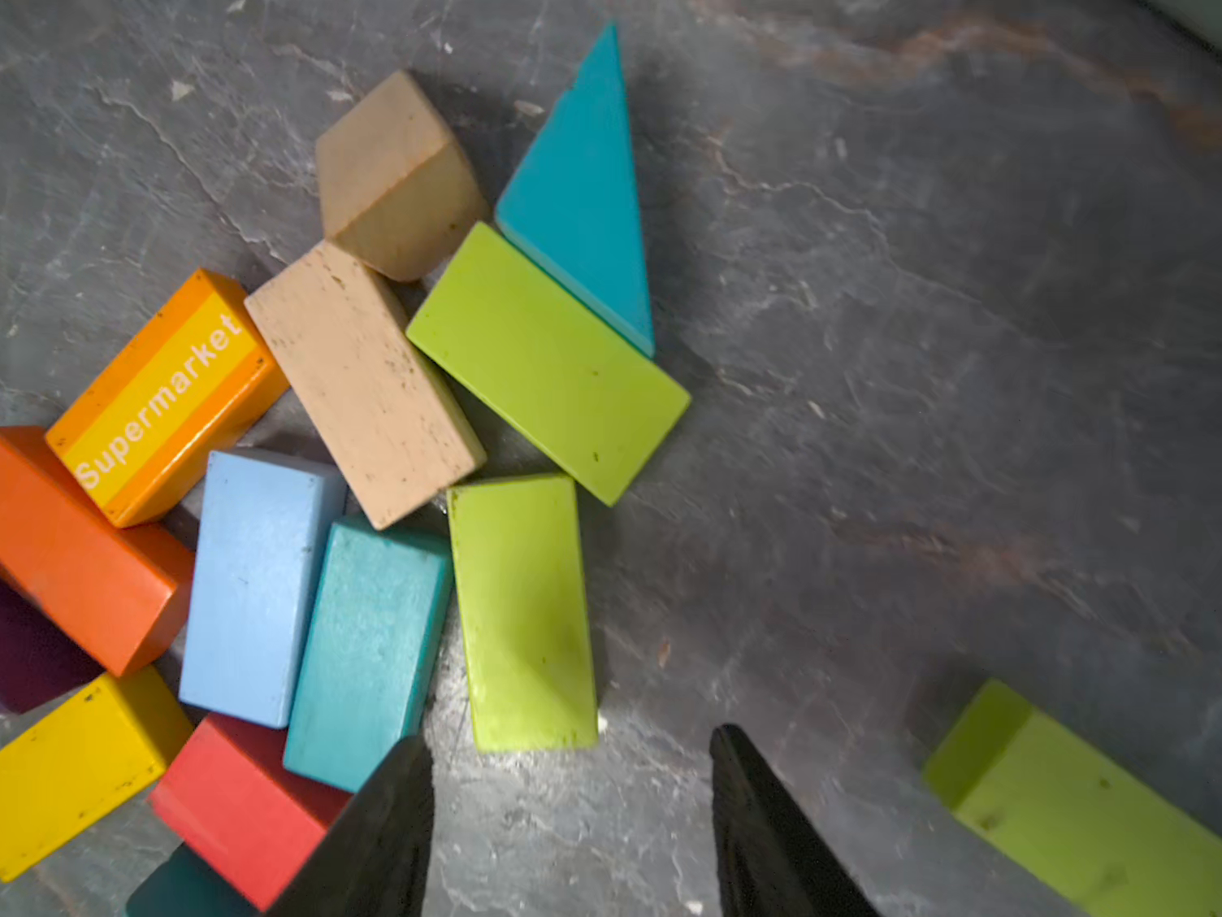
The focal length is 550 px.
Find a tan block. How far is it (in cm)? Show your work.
Position in the image: (402, 201)
Endpoints: (325, 237), (455, 139)
Apparent span = √((455 − 325)² + (237 − 139)²) = 163 px
True span ≈ 2.9 cm
Distance from the camera = focal length × true span ÷ apparent span = 550 × 2.9 ÷ 163 = 9.8 cm
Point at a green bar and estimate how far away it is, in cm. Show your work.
Position in the image: (510, 519)
Endpoints: (509, 479), (536, 749)
Apparent span = √((536 − 509)² + (749 − 479)²) = 271 px
True span ≈ 6.0 cm
Distance from the camera = focal length × true span ÷ apparent span = 550 × 6.0 ÷ 271 = 12.2 cm
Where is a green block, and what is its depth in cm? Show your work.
Position in the image: (505, 330)
Endpoints: (442, 276), (652, 453)
Apparent span = √((652 − 442)² + (453 − 276)²) = 275 px
True span ≈ 6.0 cm
Distance from the camera = focal length × true span ÷ apparent span = 550 × 6.0 ÷ 275 = 12.0 cm
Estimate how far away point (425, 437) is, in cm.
12.7
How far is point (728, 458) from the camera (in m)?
0.135
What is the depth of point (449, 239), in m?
0.128
